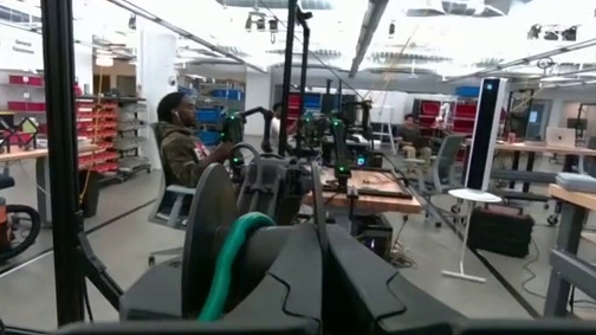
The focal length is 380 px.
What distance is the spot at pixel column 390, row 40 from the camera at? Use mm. 5479
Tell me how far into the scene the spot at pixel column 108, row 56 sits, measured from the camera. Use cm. 539.1
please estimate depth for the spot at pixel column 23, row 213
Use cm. 307.4
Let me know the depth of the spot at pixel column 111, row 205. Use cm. 441.7
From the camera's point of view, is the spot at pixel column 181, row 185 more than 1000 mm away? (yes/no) yes
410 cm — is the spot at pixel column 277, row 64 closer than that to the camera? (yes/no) no
